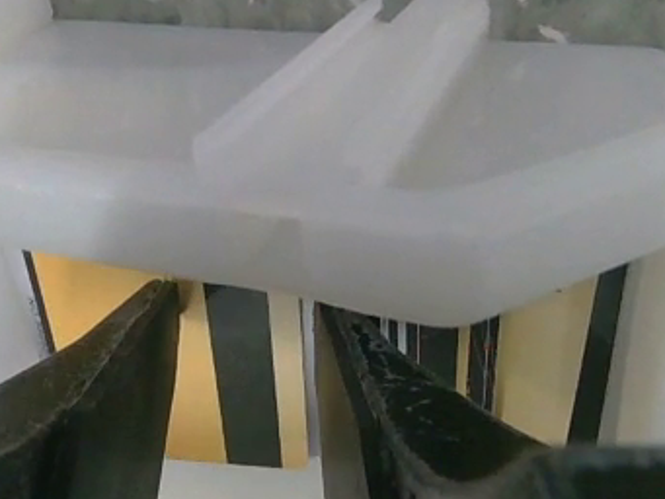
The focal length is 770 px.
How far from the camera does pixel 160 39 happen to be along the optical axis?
0.14 metres

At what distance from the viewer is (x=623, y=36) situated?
12.2 centimetres

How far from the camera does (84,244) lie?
0.244 ft

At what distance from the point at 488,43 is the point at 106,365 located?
3.06 inches

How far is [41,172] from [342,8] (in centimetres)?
7.8

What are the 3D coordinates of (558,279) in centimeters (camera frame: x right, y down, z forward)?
(1.9, 0.3, 6.7)

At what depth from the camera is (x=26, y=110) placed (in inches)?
4.49

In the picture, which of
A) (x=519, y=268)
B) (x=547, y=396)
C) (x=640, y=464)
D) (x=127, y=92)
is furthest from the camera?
(x=547, y=396)

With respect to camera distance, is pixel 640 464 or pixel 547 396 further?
pixel 547 396

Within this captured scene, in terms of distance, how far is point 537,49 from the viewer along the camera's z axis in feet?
0.40

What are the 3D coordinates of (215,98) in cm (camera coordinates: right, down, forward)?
(-1.8, -2.3, 11.6)

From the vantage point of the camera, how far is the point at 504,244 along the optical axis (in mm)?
63

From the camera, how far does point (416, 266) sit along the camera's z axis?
0.205 feet

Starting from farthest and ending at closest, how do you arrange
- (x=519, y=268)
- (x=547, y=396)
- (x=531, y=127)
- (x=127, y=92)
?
(x=547, y=396)
(x=127, y=92)
(x=531, y=127)
(x=519, y=268)

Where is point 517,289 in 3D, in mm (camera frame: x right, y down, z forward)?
(15, 3, 65)

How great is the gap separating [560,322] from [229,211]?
94 mm

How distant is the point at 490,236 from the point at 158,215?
0.095 feet

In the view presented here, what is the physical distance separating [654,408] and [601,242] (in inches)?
1.90

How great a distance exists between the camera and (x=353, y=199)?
0.06m

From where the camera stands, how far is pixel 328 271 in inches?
2.56

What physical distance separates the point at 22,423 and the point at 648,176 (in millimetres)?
66

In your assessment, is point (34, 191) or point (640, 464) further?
point (34, 191)
